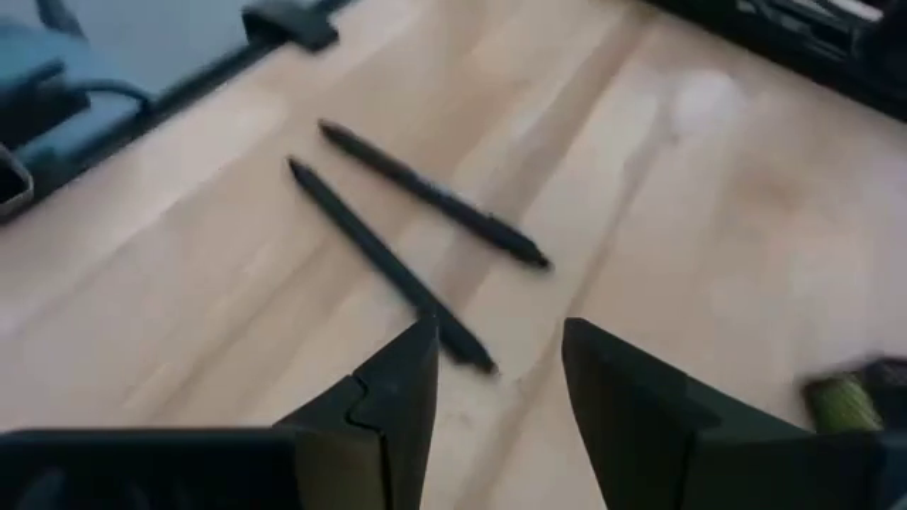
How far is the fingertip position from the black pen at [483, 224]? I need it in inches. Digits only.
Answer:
5.0
